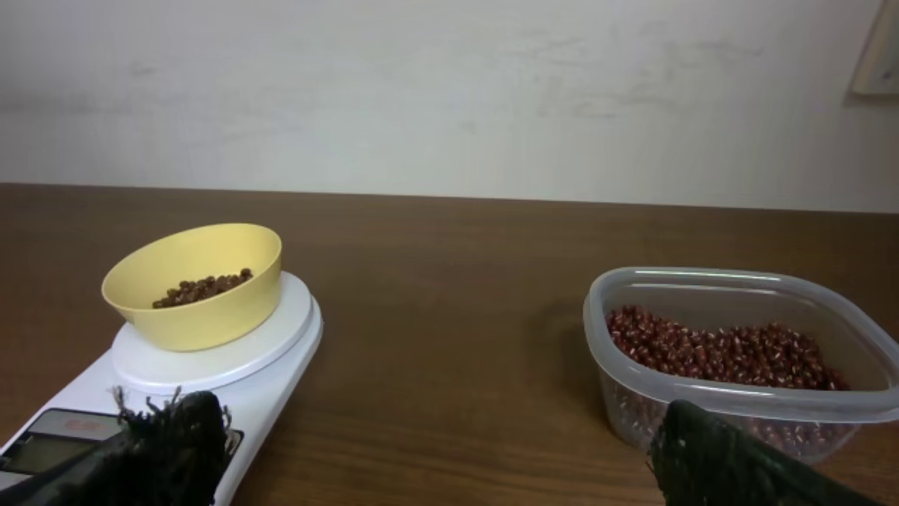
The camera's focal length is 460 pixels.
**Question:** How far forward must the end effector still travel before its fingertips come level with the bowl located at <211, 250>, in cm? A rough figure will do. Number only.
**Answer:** 27

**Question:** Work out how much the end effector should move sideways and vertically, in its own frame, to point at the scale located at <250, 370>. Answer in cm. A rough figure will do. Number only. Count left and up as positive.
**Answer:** [13, -13]

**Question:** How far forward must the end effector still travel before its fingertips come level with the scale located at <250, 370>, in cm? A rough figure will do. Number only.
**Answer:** 17

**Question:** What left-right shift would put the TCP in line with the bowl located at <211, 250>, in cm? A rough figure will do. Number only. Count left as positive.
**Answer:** 20

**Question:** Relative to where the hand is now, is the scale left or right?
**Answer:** left

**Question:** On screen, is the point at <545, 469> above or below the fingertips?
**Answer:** below

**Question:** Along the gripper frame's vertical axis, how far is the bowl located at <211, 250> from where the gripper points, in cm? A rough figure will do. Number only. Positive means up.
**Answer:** -9

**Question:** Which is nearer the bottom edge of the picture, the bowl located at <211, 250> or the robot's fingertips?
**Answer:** the robot's fingertips

